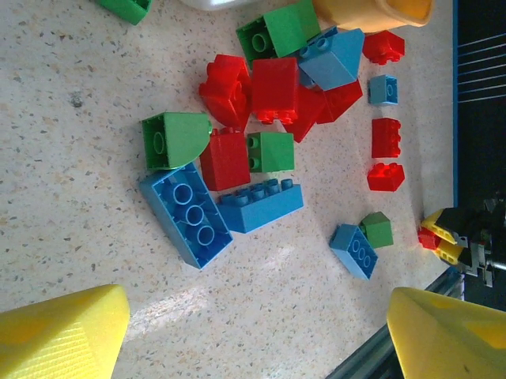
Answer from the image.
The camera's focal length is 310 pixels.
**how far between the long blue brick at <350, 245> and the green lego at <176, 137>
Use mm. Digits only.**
222

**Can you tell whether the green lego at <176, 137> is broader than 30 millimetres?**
yes

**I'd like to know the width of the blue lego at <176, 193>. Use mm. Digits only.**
37

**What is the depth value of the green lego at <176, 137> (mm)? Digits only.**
173

